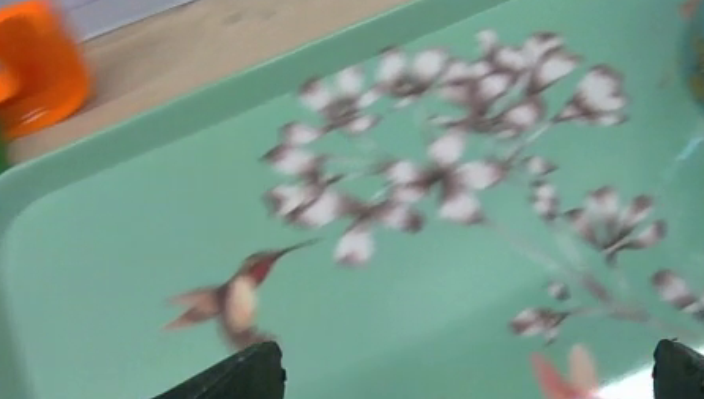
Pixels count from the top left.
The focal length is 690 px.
Compute the depth of the spot at pixel [479, 327] in camera coordinates. (in inches)
11.8

The spot at pixel [441, 385] is how far from the camera, in inches?
11.6

distance from the spot at pixel [414, 201] to the spot at pixel [570, 251], in inches?
3.0

